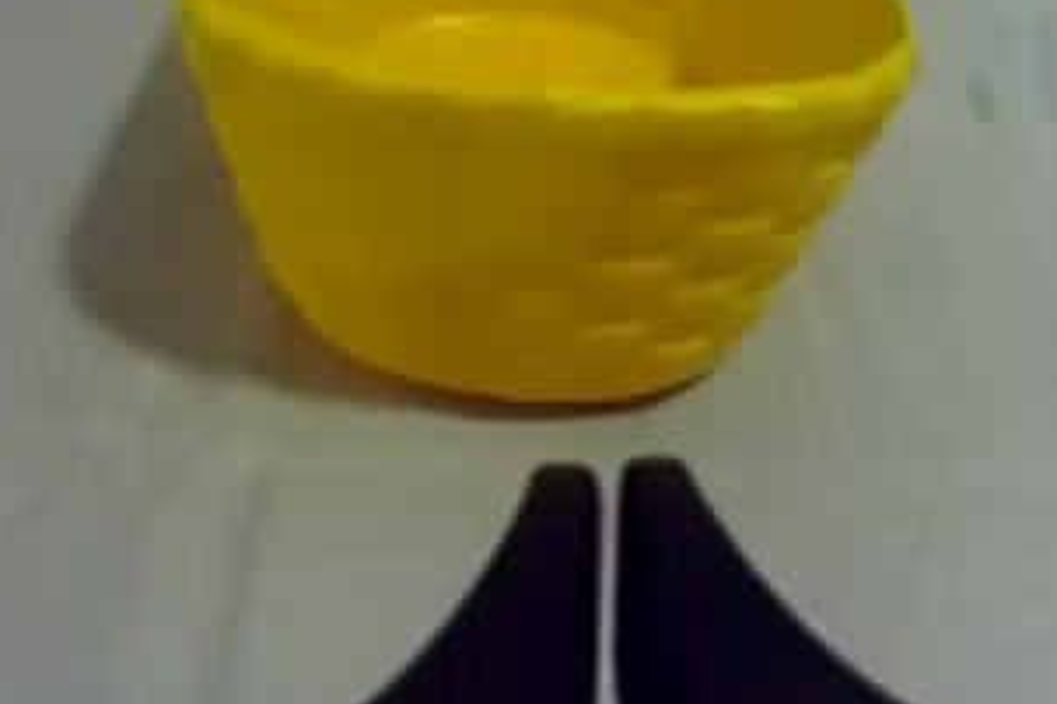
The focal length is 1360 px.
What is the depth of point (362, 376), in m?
0.39
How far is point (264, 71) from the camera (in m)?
0.31
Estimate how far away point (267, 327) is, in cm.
40.1
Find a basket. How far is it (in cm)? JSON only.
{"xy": [544, 26], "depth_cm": 53.6}
